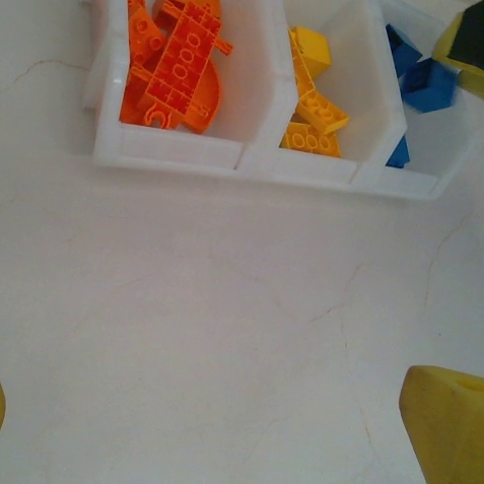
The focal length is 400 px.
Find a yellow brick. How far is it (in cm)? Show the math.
Pixel: (312, 43)
Edges: (306, 28), (324, 70)
Span in the image = √((324 - 306)² + (70 - 28)²) = 46 px
True span ≈ 4.2 cm
Distance = focal length × true span / span in the image = 400 × 4.2 / 46 = 36.5 cm
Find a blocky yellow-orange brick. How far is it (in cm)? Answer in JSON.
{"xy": [302, 138], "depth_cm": 34.8}
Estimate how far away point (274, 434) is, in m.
0.30
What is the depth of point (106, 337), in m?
0.25
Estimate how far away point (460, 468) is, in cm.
7.4
